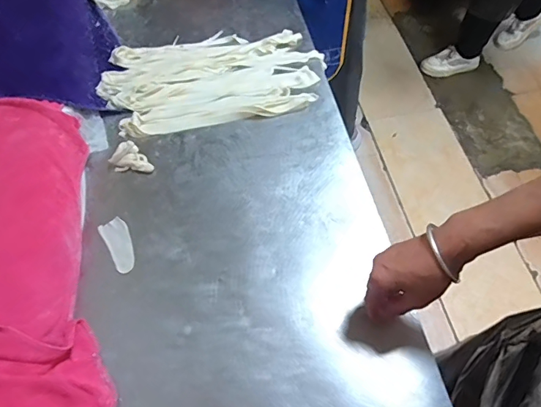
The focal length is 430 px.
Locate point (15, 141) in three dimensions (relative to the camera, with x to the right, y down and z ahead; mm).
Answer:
(-373, -90, 633)

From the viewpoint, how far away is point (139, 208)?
2.156ft

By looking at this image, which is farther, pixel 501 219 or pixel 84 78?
pixel 84 78

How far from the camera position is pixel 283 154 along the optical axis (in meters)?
0.69

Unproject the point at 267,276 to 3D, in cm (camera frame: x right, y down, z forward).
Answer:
(-0.5, 9.9, 58.9)

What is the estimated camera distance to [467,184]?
5.395 feet

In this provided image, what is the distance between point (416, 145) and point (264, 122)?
1174 mm

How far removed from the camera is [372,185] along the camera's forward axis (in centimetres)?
157.2

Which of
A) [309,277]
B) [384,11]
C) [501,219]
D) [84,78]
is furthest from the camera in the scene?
[384,11]

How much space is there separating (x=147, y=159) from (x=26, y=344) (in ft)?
1.06

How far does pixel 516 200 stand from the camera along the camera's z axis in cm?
39.2

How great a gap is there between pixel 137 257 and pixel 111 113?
282 mm

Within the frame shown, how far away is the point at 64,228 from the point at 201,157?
22.6 cm

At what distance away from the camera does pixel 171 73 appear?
0.79 metres

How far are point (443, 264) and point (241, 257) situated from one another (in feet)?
0.91

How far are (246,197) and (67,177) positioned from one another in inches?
10.53

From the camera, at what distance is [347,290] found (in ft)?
1.88

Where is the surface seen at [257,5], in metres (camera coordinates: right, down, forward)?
(-0.026, -0.414, 0.905)

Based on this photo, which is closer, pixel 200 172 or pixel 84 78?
pixel 200 172

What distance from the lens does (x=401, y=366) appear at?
52.1cm

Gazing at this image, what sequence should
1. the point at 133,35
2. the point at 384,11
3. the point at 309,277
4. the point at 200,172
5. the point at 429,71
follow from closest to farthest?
the point at 309,277, the point at 200,172, the point at 133,35, the point at 429,71, the point at 384,11

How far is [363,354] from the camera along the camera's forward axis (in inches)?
20.84
